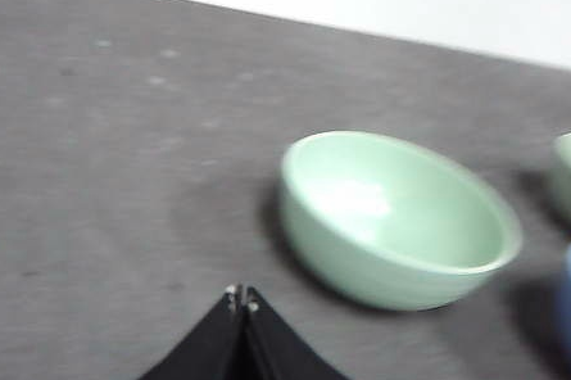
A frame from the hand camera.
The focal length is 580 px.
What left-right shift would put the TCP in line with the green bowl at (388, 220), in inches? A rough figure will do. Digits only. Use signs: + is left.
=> -4
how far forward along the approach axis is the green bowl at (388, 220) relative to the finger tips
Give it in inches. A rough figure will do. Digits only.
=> 10
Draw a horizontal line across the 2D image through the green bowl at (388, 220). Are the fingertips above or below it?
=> below
